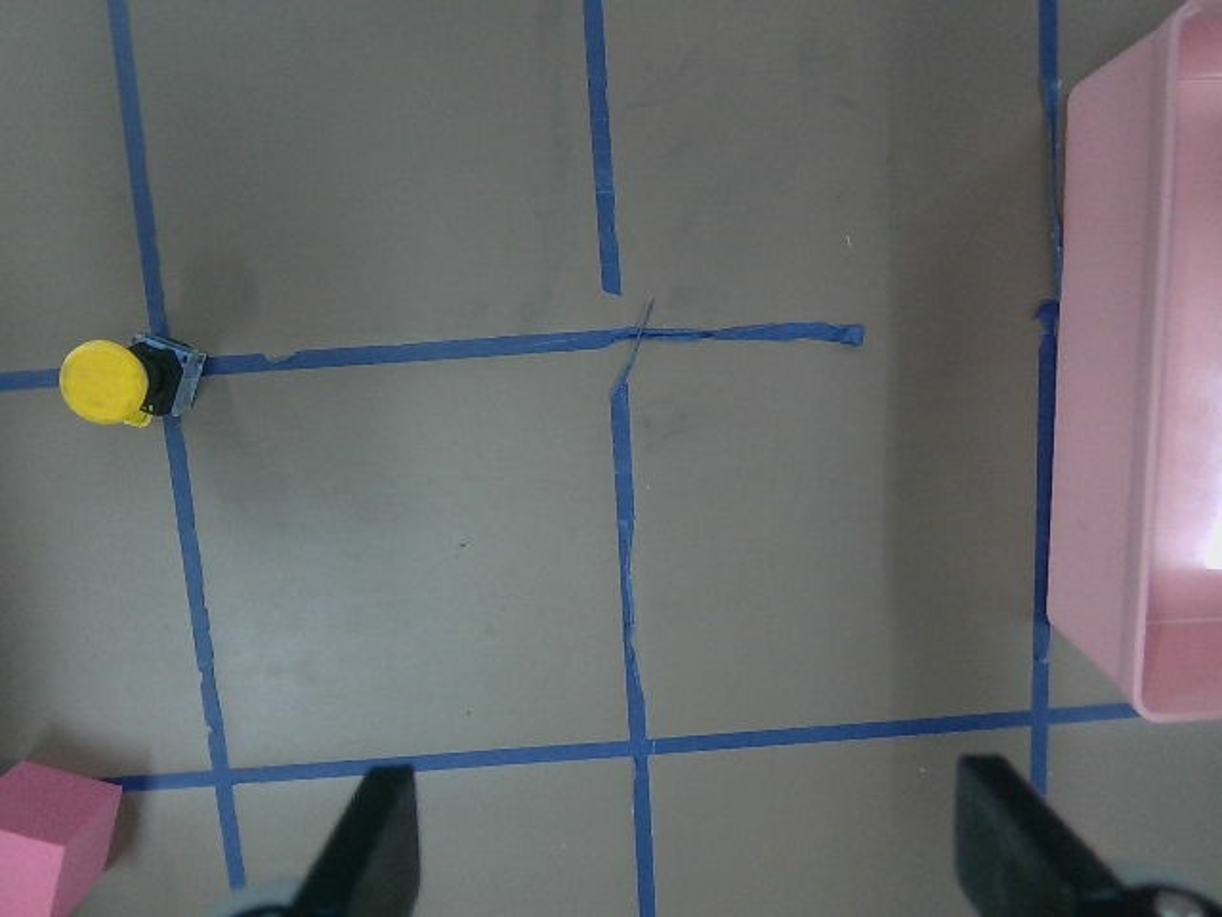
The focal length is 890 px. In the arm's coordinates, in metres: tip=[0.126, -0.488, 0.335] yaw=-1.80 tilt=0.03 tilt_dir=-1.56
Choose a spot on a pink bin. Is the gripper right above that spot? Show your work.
Pink bin: pixel (1135, 581)
Going straight down, the gripper lands at: (624, 508)
Offset right in the image ≈ 0.230 m
Offset up in the image ≈ -0.027 m
Image right, in the arm's axes = (cos(yaw), sin(yaw)) = (cos(-1.80), sin(-1.80)) = (-0.227, -0.974)
Image up, in the arm's axes = (-sin(yaw), cos(yaw)) = (0.974, -0.227)
Move = offset right × image right + offset up × image up = 0.230 × (-0.227, -0.974) + (-0.027) × (0.974, -0.227) = (-0.079, -0.218) m
New position = tip + move = (0.126, -0.488) + (-0.079, -0.218) = (0.047, -0.706) m
Distance to move = √((-0.079)² + (-0.218)²) = 0.232 m
Lined up (within 0.02 m)? 0.232 ≥ 0.02, so no
